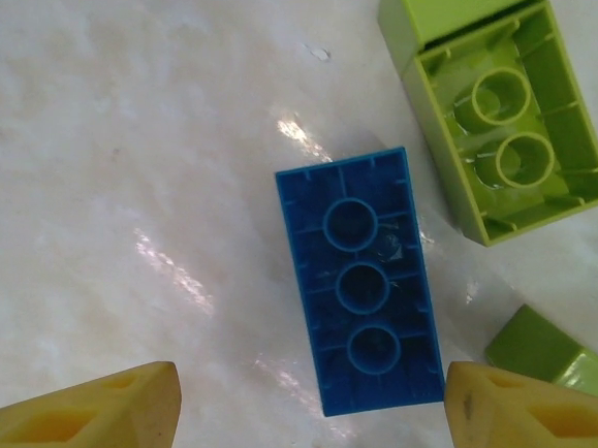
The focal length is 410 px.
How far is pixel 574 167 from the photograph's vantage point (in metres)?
0.099

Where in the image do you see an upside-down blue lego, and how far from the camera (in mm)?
(358,286), 108 mm

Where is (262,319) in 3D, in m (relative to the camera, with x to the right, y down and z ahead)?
(-0.011, 0.030, 0.127)

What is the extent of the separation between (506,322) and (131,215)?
11.9 centimetres

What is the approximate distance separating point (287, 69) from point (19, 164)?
0.300 ft

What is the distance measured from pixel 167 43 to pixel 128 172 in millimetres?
41

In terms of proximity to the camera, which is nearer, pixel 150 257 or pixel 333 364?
pixel 333 364

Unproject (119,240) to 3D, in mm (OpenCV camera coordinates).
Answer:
(-57, 5, 130)

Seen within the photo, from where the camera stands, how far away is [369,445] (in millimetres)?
127

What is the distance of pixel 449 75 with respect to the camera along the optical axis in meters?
0.110

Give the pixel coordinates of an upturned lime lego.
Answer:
(509, 146)

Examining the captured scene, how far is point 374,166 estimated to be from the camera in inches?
3.90

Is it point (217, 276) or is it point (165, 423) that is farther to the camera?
point (217, 276)

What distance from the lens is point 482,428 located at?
7.4 cm

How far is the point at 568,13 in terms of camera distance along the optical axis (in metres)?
0.108

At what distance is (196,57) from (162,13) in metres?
0.016

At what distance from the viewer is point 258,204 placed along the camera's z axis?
0.124m

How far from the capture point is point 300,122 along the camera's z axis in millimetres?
120

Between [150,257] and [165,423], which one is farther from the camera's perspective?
[150,257]
